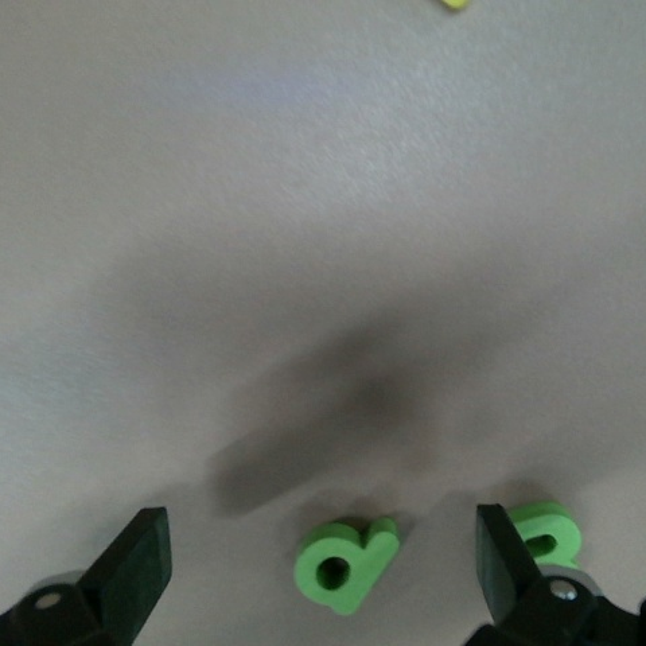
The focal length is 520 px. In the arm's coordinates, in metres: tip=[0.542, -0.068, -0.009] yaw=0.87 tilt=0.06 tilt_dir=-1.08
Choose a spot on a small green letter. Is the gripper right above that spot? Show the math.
Small green letter: at (342, 564)
Going straight down, the gripper lands at: (323, 514)
Error right in the picture ≈ 0.006 m
Error up in the picture ≈ -0.017 m
Picture right, in the arm's axes = (cos(yaw), sin(yaw)) = (cos(0.87), sin(0.87)) = (0.645, 0.764)
Picture up, in the arm's axes = (-sin(yaw), cos(yaw)) = (-0.764, 0.645)
Move = error right × picture right + error up × picture up = 0.006 × (0.645, 0.764) + (-0.017) × (-0.764, 0.645) = (0.017, -0.006) m
Goal = tip + move = (0.542, -0.068) + (0.017, -0.006) = (0.559, -0.074) m
Length of the move = √(0.017² + (-0.006)²) = 0.018 m
Lined up (within 0.02 m)? 0.018 < 0.02, so yes
